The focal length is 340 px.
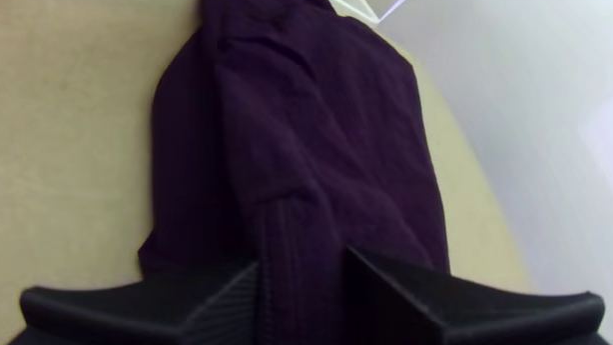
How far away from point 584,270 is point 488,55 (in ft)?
1.64

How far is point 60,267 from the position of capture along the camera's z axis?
112 millimetres

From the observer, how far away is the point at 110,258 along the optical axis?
13.0 centimetres

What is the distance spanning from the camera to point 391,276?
7.2 centimetres

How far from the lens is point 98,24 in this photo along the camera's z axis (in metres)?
0.20

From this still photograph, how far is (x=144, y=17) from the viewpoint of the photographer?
0.23 m

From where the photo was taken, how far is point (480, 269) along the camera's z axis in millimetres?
327

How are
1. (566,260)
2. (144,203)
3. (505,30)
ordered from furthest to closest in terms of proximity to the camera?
1. (505,30)
2. (566,260)
3. (144,203)

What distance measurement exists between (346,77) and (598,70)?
56.9 centimetres

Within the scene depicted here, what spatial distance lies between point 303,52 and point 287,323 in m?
0.20

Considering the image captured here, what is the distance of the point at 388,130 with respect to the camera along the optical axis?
0.25 meters

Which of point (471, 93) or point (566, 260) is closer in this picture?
point (566, 260)

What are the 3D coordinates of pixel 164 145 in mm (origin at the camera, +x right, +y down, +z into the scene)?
(-73, -14, 166)

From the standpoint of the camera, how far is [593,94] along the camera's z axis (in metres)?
0.46

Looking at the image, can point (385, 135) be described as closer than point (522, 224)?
Yes

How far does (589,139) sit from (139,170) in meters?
0.67

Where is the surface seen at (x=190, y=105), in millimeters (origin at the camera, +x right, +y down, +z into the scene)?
(-62, -36, 174)

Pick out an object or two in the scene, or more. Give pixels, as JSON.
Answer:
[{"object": "shirt", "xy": [295, 157]}]
